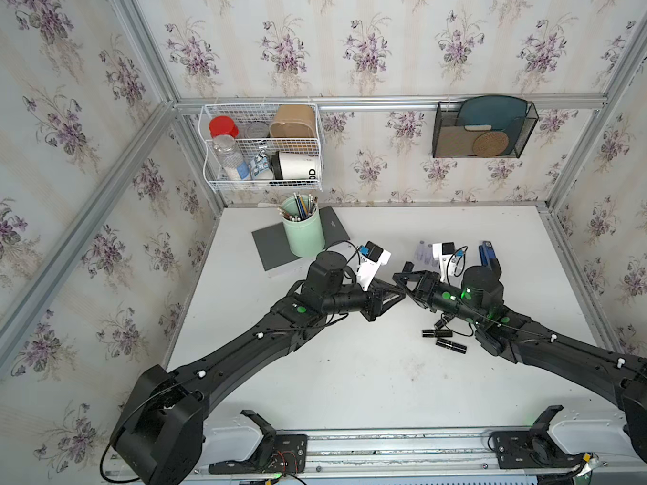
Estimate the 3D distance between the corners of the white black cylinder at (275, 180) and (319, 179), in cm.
11.9
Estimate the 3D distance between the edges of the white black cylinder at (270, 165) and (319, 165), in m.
0.128
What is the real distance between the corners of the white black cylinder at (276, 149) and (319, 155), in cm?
11.6
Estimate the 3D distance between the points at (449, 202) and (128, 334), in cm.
102.1
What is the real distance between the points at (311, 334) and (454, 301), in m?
0.278
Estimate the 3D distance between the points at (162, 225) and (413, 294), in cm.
71.2
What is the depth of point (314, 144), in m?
0.946
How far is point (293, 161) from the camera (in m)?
0.947
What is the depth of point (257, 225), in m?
1.177
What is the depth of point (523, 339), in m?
0.580
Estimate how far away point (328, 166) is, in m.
1.157
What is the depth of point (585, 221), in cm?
110.3
